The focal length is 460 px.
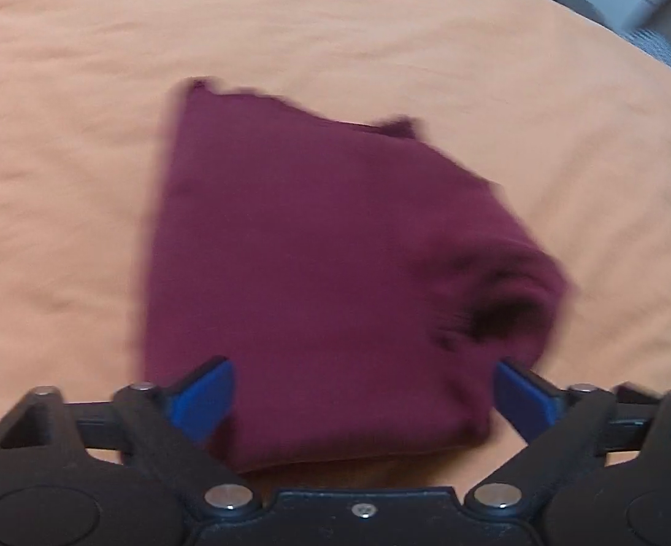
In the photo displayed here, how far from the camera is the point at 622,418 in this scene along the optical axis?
82mm

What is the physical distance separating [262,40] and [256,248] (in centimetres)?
25.9

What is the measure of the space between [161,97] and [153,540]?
354 millimetres

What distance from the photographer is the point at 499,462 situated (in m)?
0.278

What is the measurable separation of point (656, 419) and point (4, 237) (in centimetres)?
33.3

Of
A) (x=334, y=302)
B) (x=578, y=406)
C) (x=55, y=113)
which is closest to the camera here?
(x=578, y=406)

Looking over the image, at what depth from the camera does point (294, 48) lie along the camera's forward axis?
416mm

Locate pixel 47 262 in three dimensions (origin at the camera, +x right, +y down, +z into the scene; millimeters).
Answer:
(-181, -5, 250)

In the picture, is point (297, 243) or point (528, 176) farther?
point (528, 176)

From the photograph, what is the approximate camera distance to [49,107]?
29.5 cm

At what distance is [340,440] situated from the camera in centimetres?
20.8

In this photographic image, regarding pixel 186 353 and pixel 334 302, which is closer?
pixel 186 353

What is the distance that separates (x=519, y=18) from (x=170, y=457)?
68.7cm

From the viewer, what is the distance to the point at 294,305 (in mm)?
243

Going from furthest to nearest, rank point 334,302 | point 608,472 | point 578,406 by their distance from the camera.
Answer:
point 334,302 → point 578,406 → point 608,472

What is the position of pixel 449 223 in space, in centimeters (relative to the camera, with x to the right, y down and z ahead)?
(7.5, -3.3, 29.9)

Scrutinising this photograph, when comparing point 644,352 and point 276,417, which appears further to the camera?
point 644,352

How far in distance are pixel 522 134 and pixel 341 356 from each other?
13.09 inches

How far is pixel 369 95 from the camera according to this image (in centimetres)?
41.3

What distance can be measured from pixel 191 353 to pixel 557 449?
0.182m

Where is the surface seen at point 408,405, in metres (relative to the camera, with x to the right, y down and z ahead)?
(0.036, 0.066, 0.221)

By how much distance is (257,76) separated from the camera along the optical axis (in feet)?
1.253

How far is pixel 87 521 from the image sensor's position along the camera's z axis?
2.05 inches
